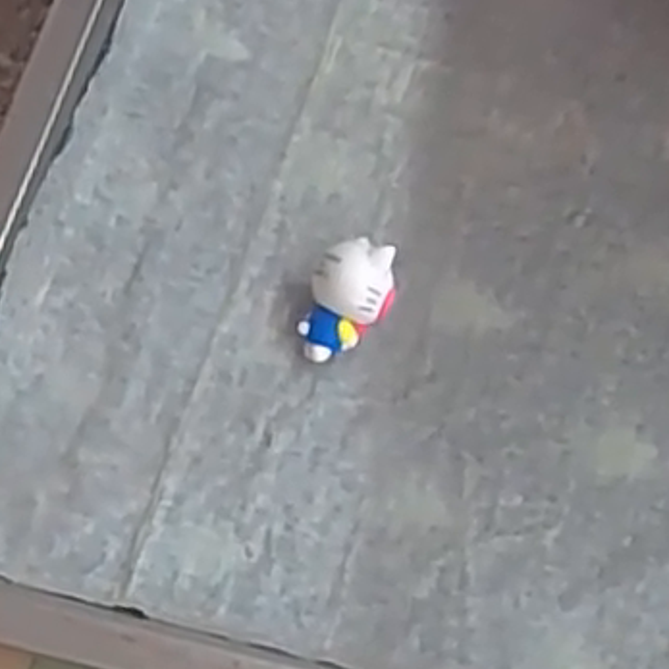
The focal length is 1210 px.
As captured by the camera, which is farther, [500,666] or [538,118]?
[538,118]

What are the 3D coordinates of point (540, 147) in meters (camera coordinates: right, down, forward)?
(0.062, -0.055, 0.370)

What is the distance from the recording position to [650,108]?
14.99 inches

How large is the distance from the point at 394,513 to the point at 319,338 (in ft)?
0.17

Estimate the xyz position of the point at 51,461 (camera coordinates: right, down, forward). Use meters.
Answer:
(-0.072, 0.033, 0.306)

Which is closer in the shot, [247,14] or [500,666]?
[500,666]

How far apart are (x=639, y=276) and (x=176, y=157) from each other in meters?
0.14

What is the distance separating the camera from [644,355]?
33.9cm

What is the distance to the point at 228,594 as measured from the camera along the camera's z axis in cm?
29.6

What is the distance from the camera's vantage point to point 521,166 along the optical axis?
367 millimetres

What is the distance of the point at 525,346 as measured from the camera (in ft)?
1.11

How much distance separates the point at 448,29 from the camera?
38.9cm

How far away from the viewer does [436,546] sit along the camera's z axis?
1.007ft

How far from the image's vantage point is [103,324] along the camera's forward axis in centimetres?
32.7

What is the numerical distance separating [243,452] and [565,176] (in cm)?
13.0

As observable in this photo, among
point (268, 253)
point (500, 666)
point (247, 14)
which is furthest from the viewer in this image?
point (247, 14)

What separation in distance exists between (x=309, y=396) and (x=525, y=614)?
0.08 metres

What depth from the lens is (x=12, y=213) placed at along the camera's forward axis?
0.31 m

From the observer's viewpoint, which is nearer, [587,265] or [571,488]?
[571,488]

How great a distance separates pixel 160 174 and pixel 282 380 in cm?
7.3

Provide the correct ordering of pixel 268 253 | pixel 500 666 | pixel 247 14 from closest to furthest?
pixel 500 666 → pixel 268 253 → pixel 247 14

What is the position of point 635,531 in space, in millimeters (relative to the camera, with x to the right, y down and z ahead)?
(78, 51, 313)

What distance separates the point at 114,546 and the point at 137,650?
0.04 metres
